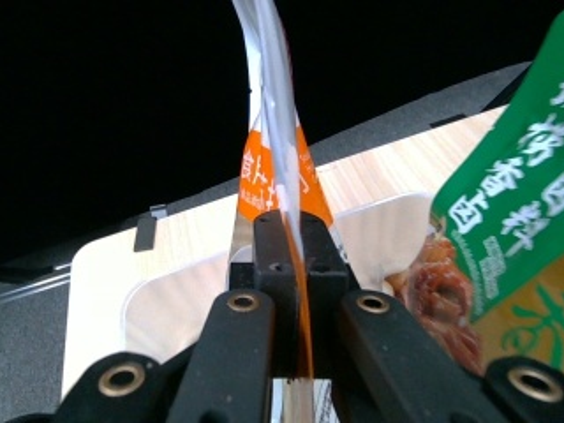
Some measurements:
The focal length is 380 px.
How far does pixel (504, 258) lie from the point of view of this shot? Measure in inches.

8.0 in

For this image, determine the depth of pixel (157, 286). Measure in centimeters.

26.6 cm

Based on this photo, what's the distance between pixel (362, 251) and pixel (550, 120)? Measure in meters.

0.151 m

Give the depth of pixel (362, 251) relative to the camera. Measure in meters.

0.314 m

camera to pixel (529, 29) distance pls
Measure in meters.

1.103 m

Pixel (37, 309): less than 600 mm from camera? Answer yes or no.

No

